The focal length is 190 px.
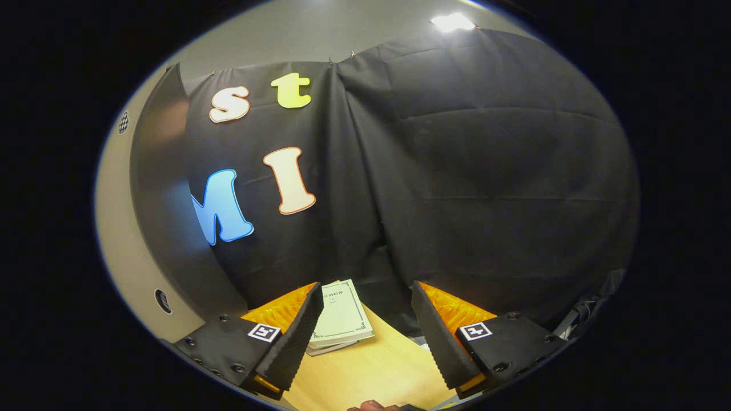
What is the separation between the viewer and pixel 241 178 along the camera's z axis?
540 mm

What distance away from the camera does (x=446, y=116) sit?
508 millimetres

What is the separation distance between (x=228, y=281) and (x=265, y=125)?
2.209 feet

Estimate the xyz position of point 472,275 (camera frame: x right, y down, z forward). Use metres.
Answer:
(0.403, 0.283, 0.574)

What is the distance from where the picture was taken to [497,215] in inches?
19.32

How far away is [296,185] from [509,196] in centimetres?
76.0

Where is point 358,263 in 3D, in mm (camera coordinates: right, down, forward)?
(-33, 258, 748)

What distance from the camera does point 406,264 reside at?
69.6 centimetres

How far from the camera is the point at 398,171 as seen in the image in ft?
2.15

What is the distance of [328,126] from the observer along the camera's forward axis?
704 millimetres

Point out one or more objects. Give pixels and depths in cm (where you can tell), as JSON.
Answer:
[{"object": "wooden table", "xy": [371, 371]}, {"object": "book", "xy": [341, 317], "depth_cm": 40.0}]

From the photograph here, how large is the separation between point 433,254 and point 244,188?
2.481 feet

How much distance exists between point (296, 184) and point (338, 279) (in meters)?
0.50

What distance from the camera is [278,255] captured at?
0.61m

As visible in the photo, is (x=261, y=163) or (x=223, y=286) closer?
(x=223, y=286)

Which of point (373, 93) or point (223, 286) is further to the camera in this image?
point (373, 93)

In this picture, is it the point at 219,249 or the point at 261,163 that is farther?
the point at 261,163

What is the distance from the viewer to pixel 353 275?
2.477 ft
